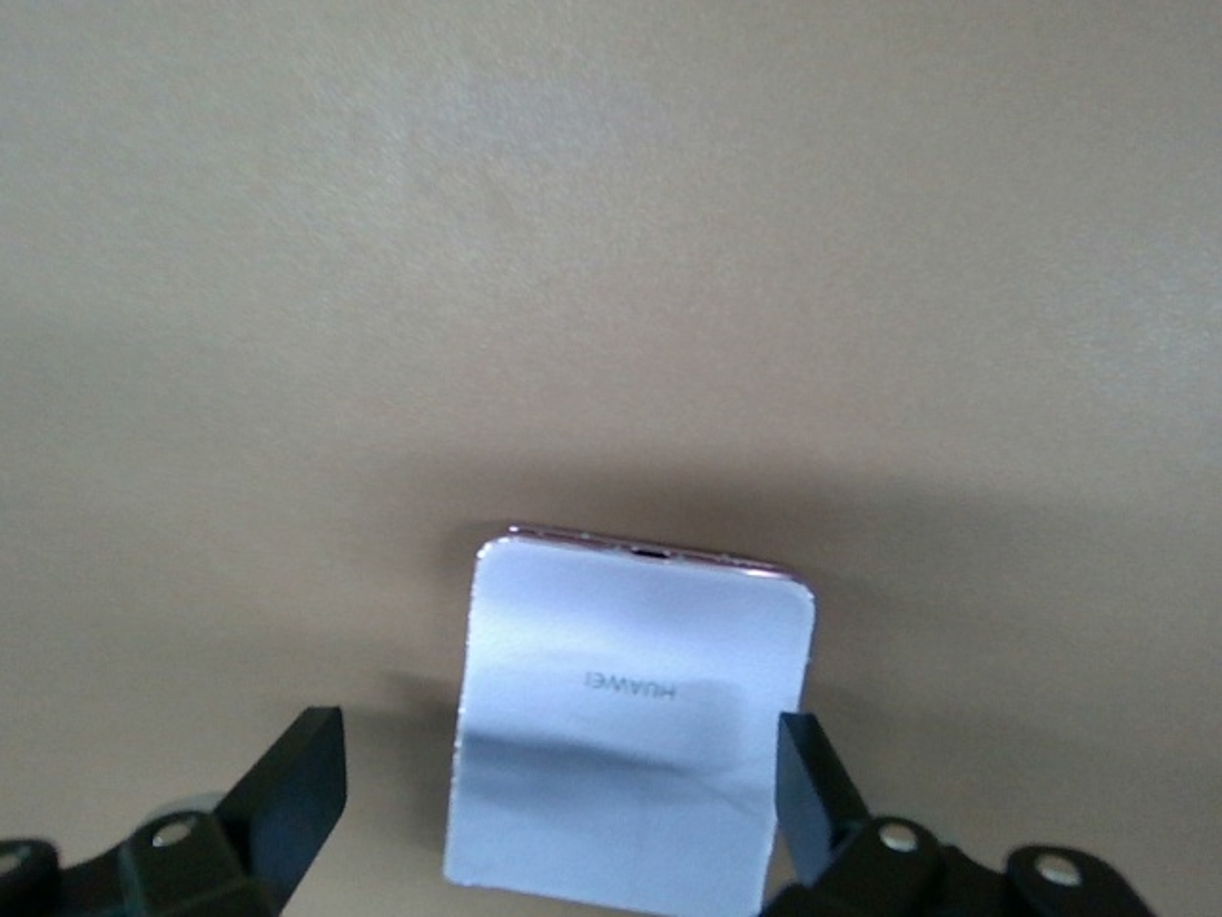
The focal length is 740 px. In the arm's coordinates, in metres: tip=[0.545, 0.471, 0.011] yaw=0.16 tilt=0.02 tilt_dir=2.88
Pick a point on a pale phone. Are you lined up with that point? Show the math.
Pale phone: at (634, 673)
Where the gripper would land: (567, 730)
Gap right in the picture ≈ 0.015 m
Gap up in the picture ≈ 0.014 m
Picture right, in the arm's axes = (cos(yaw), sin(yaw)) = (cos(0.16), sin(0.16)) = (0.987, 0.159)
Picture up, in the arm's axes = (-sin(yaw), cos(yaw)) = (-0.159, 0.987)
Move = gap right × picture right + gap up × picture up = 0.015 × (0.987, 0.159) + 0.014 × (-0.159, 0.987) = (0.013, 0.016) m
New position = tip + move = (0.545, 0.471) + (0.013, 0.016) = (0.558, 0.487) m
Distance to move = √(0.013² + 0.016²) = 0.021 m
Lined up (within 0.02 m)? 0.021 ≥ 0.02, so no
